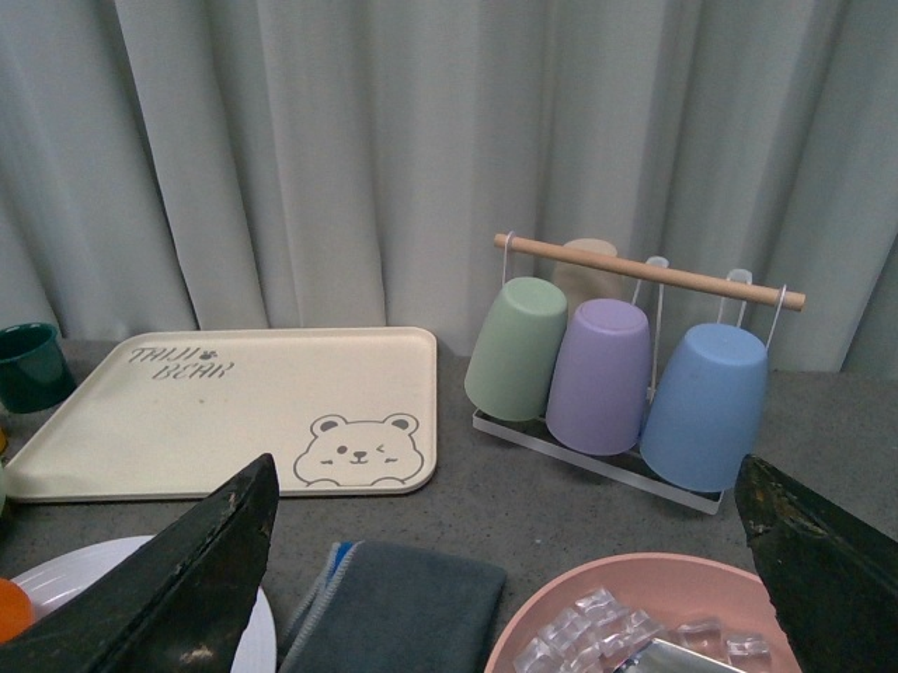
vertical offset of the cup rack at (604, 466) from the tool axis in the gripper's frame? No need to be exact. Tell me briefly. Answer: Move the gripper 27 cm down.
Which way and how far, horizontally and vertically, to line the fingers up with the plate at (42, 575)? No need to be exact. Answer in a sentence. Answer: To aim the arm at the plate at (42, 575), jog it 29 cm to the left and 26 cm down.
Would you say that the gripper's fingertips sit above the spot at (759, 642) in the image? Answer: Yes.
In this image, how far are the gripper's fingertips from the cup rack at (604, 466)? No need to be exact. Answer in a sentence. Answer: The gap between the jaw tips and the cup rack at (604, 466) is about 41 cm.
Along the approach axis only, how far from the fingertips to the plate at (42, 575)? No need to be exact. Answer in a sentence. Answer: The remaining forward travel before the fingers are even with the plate at (42, 575) is 17 cm.
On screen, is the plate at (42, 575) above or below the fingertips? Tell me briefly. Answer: The plate at (42, 575) appears below the fingertips in the picture.
